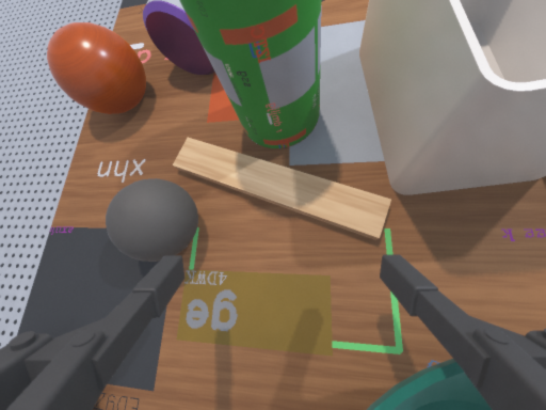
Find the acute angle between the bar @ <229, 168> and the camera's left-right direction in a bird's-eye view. 23°
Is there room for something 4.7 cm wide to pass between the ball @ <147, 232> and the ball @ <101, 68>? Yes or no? Yes
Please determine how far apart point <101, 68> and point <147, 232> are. 14.4 cm
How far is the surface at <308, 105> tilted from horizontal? 90°
